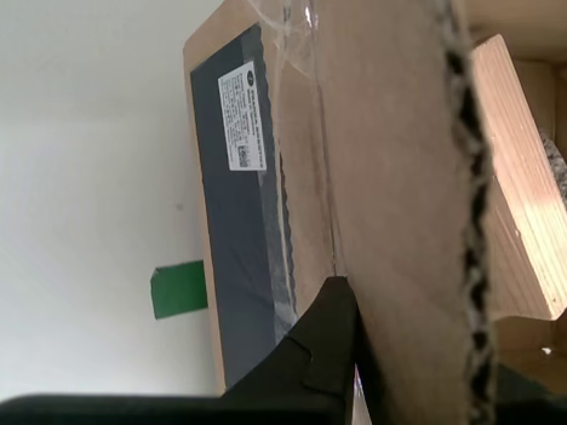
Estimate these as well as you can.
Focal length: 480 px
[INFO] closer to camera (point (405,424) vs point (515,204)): point (405,424)
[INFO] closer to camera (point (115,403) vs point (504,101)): point (115,403)
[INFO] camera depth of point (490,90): 19.5 cm
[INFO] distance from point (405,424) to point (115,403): 4.8 cm
